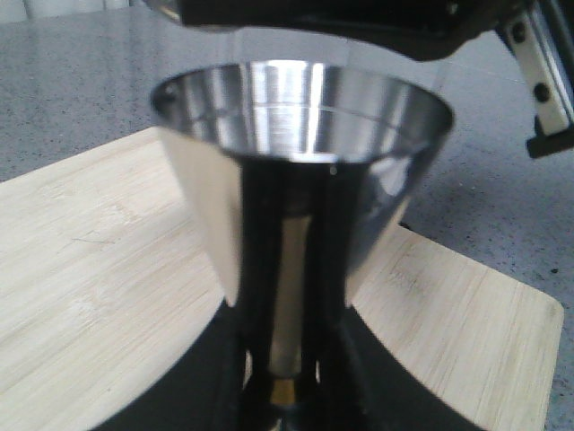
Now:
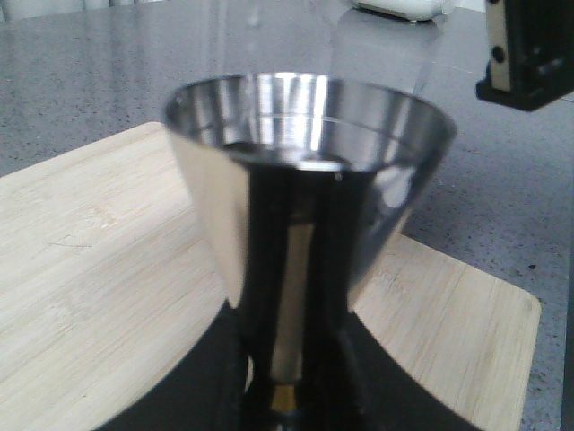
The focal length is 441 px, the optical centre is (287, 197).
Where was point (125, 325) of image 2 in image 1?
[147, 321]
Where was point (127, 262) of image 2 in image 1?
[150, 259]
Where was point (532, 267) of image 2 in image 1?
[554, 271]
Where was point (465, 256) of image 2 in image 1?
[485, 259]
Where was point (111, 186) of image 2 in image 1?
[133, 183]
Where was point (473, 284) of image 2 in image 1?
[494, 287]
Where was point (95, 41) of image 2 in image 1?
[115, 40]
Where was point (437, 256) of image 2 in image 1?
[457, 258]
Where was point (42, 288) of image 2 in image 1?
[67, 283]
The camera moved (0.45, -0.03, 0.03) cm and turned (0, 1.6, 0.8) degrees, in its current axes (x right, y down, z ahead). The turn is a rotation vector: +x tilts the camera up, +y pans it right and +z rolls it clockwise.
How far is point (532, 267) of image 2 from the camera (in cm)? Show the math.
In image 1: (554, 271)
Lens distortion: small
Corrected for the turn = (554, 271) rotated by (0, -1.6, -0.8) degrees = (538, 266)
Shift in x = 538 - 532 = 6 px, too small to triangulate
Depth: about 27.6 cm
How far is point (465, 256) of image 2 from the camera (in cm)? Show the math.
In image 1: (485, 259)
Lens distortion: small
Corrected for the turn = (485, 259) rotated by (0, -1.6, -0.8) degrees = (471, 256)
Shift in x = 471 - 465 = 6 px, too small to triangulate
Depth: about 27.9 cm
